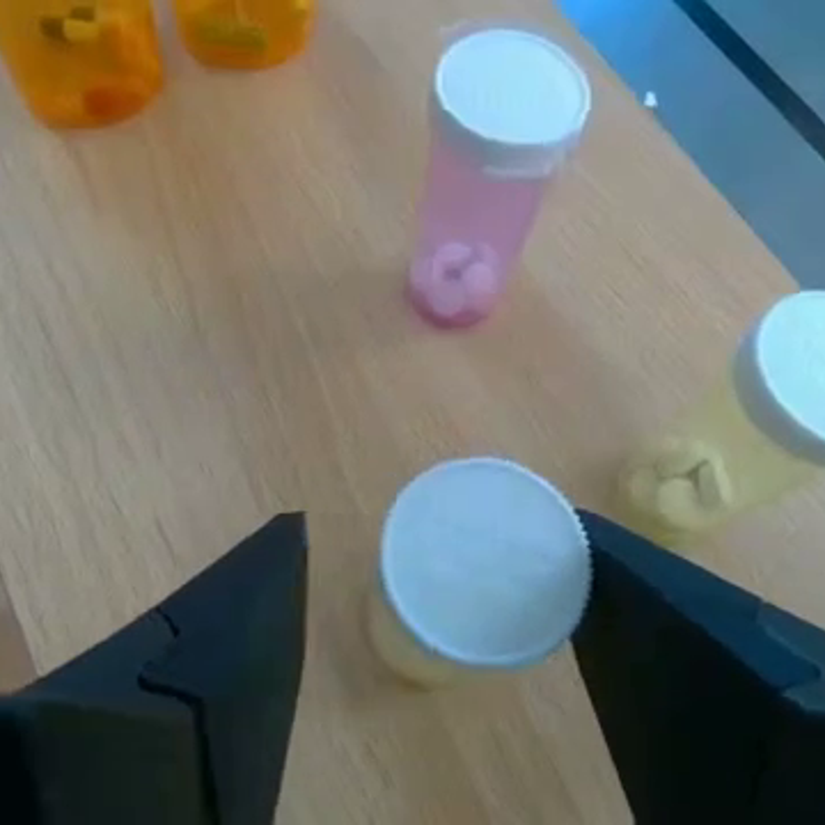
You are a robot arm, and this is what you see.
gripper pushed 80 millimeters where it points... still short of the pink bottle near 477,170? no
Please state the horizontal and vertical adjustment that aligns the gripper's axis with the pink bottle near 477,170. right 6 millimeters, then up 51 millimeters
